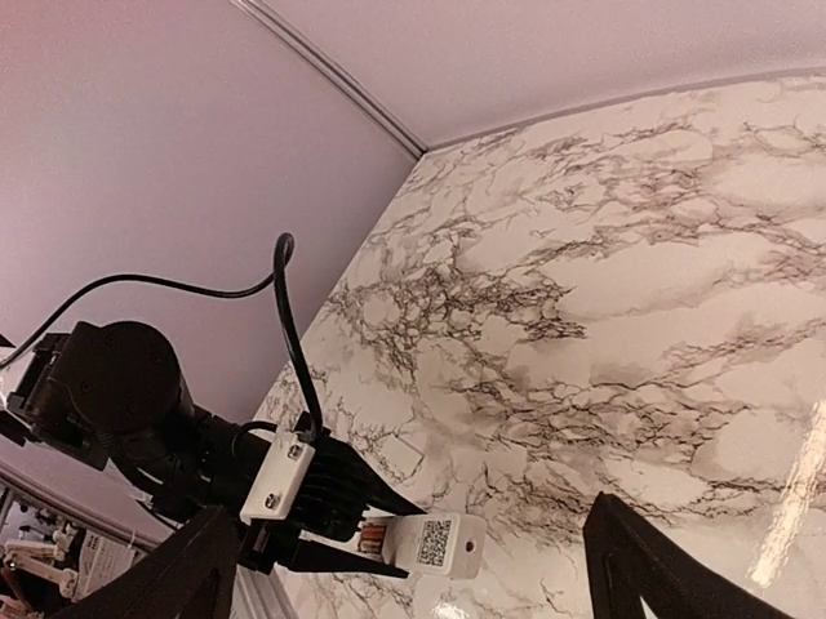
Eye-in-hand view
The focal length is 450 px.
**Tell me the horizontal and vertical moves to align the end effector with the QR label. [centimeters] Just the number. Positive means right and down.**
(+2, +12)

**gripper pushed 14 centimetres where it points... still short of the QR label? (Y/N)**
N

